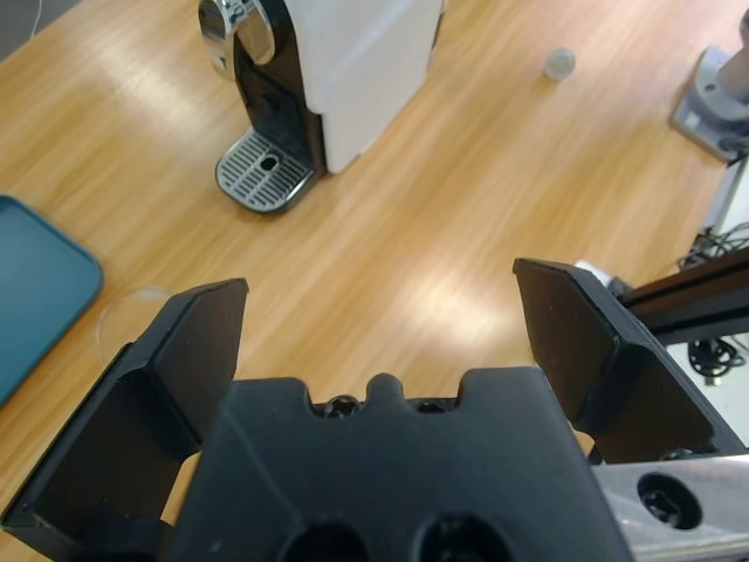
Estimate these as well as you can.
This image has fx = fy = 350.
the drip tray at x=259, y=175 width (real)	8.4 centimeters
